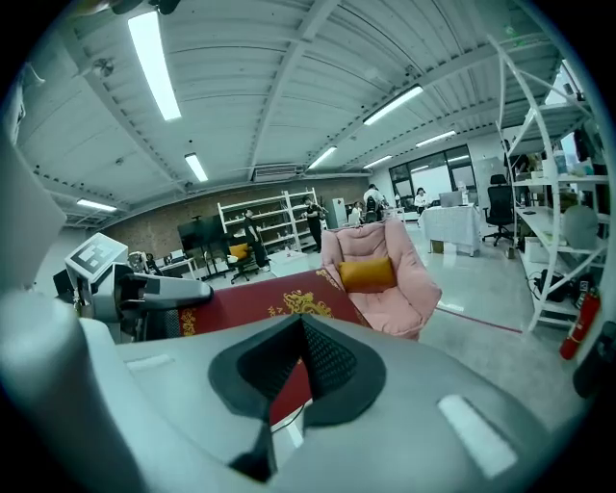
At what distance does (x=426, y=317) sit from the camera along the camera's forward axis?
0.510 meters

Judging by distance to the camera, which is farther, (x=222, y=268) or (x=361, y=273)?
(x=222, y=268)

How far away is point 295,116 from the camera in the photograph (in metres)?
2.148

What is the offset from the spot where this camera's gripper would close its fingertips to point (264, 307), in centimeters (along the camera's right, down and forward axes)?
(-5.4, 3.8, 8.9)

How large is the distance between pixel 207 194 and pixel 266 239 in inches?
94.71

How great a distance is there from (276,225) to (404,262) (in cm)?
405.5

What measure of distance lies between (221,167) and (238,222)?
1653 millimetres

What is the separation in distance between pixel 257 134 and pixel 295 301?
319.3 cm

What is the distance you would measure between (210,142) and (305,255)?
2820 millimetres

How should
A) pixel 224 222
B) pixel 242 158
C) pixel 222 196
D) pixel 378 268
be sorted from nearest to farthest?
pixel 378 268, pixel 242 158, pixel 224 222, pixel 222 196

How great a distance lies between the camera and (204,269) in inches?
147.33

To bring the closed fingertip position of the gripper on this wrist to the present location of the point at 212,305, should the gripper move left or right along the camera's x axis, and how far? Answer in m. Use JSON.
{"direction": "left", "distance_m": 0.112}

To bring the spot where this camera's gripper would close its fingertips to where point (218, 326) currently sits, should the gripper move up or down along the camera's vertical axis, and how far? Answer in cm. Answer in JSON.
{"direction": "down", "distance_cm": 4.6}

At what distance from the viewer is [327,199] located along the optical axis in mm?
5397

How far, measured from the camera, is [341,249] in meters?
1.110

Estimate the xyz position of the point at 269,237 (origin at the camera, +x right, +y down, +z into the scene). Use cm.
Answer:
(-114.6, -21.9, 448.1)

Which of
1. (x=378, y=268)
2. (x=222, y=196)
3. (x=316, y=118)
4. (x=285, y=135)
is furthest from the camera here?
(x=222, y=196)

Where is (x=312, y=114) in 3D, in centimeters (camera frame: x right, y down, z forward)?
(10.9, -239.6, 214.1)

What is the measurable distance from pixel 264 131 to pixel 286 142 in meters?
0.955

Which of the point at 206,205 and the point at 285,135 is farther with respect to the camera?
the point at 206,205

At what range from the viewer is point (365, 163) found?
15.866 feet

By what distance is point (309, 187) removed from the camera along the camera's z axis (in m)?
5.207

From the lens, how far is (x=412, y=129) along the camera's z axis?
9.234 feet

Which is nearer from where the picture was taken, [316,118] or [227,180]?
[316,118]

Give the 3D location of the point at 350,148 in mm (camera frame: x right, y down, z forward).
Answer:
(1384, -2979, 3946)

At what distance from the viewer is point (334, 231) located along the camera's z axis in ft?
3.900

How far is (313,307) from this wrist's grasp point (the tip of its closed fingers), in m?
0.144
